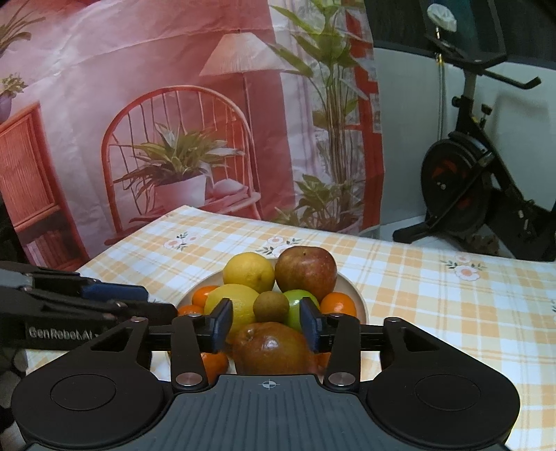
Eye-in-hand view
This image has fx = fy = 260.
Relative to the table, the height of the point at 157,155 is 5.8 inches.
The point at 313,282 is 1.8 inches above the table.
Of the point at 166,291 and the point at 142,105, the point at 142,105 is higher.
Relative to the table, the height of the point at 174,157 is 5.1 inches.
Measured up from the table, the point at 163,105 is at 10.7 inches.
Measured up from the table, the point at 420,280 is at 0.0 inches.
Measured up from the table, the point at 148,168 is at 4.7 inches.
